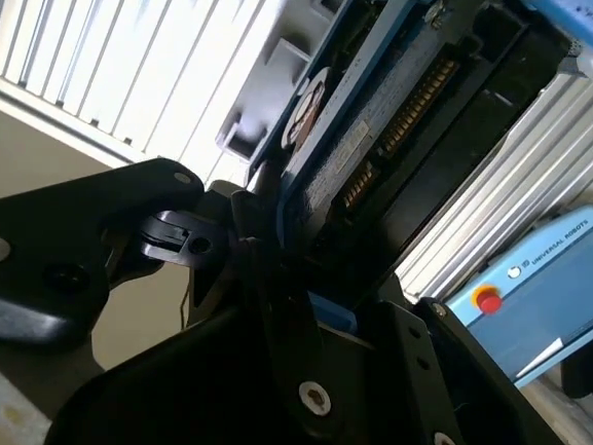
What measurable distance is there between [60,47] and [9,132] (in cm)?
103.4

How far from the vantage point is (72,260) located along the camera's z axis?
67 millimetres

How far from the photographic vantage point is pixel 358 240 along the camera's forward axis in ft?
0.336

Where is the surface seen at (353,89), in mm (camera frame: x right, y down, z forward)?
(17, -39, 121)

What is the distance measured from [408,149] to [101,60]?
431 millimetres

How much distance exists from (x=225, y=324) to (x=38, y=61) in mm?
470

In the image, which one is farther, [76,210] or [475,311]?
[475,311]

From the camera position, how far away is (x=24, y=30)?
40.7cm

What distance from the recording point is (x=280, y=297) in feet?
0.270

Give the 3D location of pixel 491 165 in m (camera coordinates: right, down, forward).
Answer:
(0.241, -0.070, 0.503)

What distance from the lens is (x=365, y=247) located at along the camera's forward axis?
4.03 inches

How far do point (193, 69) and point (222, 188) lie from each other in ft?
1.177

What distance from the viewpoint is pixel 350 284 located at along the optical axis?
4.17 inches

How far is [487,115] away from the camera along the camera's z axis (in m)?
0.086

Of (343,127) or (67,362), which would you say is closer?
(67,362)

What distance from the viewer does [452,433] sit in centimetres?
7.2

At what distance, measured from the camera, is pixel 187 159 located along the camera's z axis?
1.568ft

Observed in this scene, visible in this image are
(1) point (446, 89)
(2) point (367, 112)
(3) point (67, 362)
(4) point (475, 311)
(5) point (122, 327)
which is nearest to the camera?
(3) point (67, 362)

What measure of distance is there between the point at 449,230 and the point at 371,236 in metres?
0.477

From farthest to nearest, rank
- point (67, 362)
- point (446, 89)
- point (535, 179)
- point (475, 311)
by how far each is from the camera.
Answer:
point (475, 311), point (535, 179), point (446, 89), point (67, 362)

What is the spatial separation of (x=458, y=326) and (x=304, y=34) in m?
0.380

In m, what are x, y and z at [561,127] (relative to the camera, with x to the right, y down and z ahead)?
(0.316, -0.113, 0.485)

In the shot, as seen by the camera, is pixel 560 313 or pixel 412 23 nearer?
pixel 412 23
